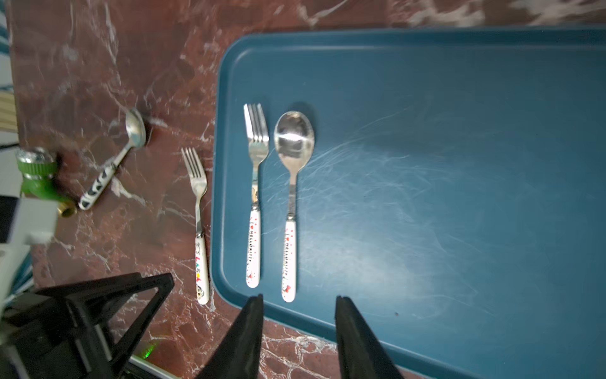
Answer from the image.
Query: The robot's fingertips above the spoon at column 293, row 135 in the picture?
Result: No
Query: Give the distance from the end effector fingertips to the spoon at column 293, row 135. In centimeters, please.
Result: 13.2 cm
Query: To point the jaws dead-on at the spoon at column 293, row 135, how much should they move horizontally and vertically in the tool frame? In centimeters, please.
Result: Left: 0.6 cm, then up: 4.2 cm
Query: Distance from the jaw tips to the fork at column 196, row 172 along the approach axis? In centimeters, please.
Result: 16.8 cm
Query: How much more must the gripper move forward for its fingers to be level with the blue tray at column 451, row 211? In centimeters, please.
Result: 8.8 cm
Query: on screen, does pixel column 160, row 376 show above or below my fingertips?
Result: Below
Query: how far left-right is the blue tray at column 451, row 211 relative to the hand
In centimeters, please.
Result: Right: 12.6 cm
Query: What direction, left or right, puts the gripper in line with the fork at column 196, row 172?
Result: Left
